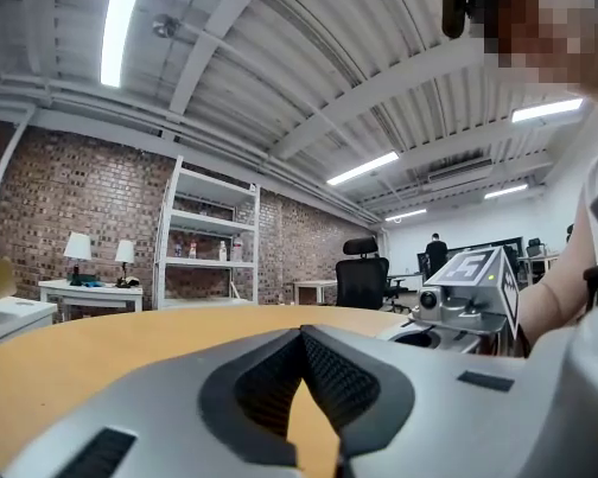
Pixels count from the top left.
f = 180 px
> Pixel (355,224) farther than pixel (291,199) by?
[A] 3.93 m
[B] 1.85 m
[B] 1.85 m
> Pixel (197,286) farther than pixel (356,387) by?
[A] 4.18 m
[B] 0.88 m
[C] 1.91 m
[D] 9.12 m
[C] 1.91 m
> Pixel (449,209) farther than pixel (294,77) by?
[A] 8.57 m
[B] 1.31 m
[C] 2.45 m
[D] 4.59 m
[C] 2.45 m
> Where along the depth axis is pixel (216,193), counting from the camera?
[A] 1.19 m
[B] 2.00 m
[B] 2.00 m
